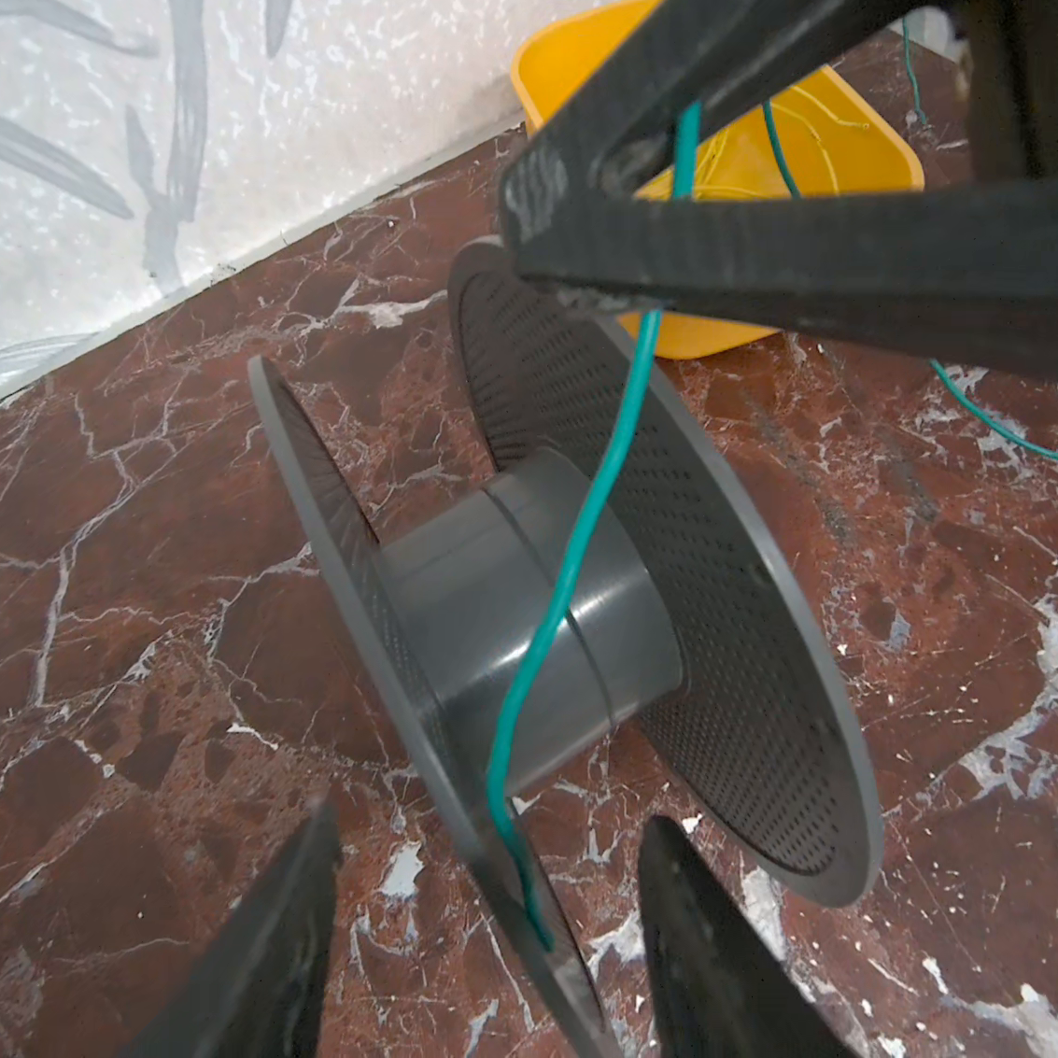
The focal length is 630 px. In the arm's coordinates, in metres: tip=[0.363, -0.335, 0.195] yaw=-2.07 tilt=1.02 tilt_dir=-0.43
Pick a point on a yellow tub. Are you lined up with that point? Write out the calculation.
Yellow tub: at (846, 149)
Where the gripper would land if lowered vertically: (533, 887)
Gap right in the picture ≈ 0.190 m
Gap up in the picture ≈ 0.324 m
Picture right, in the arm's axes = (cos(yaw), sin(yaw)) = (cos(-2.07), sin(-2.07)) = (-0.479, -0.878)
Picture up, in the arm's axes = (-sin(yaw), cos(yaw)) = (0.878, -0.479)
Move = gap right × picture right + gap up × picture up = 0.190 × (-0.479, -0.878) + 0.324 × (0.878, -0.479) = (0.193, -0.322) m
Target = tip + move = (0.363, -0.335) + (0.193, -0.322) = (0.556, -0.657) m
Distance to move = √(0.193² + (-0.322)²) = 0.375 m
Lined up (within 0.02 m)? 0.375 ≥ 0.02, so no
